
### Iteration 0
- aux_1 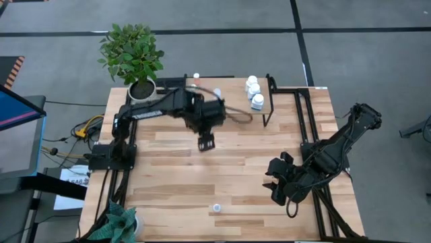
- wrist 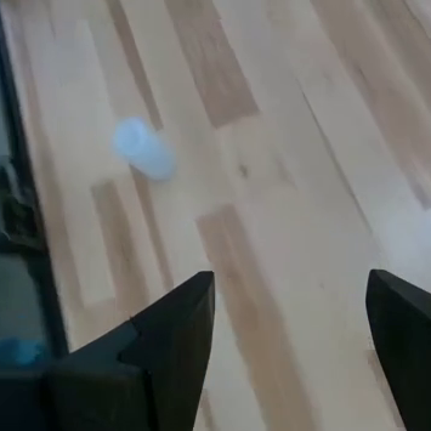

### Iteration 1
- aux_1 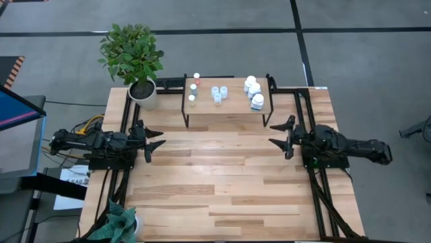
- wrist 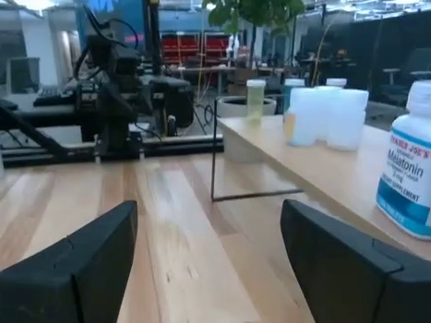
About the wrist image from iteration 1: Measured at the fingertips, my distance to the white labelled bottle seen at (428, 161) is 13 centimetres.
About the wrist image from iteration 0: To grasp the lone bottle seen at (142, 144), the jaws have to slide left.
